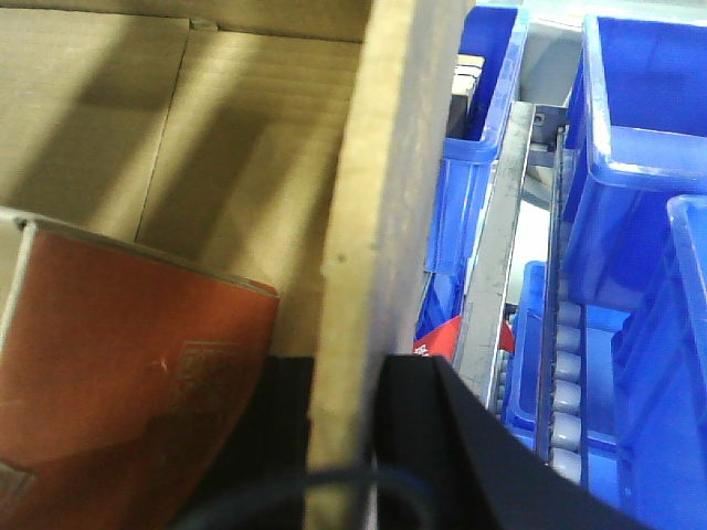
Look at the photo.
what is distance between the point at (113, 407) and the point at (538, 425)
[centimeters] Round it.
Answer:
43 cm.
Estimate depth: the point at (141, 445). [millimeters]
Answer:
156 mm.
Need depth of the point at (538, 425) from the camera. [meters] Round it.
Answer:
0.49 m.
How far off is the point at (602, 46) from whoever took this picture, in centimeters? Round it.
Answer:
78 cm.
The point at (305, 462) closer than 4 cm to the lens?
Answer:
No.
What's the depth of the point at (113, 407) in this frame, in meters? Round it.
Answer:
0.14 m.
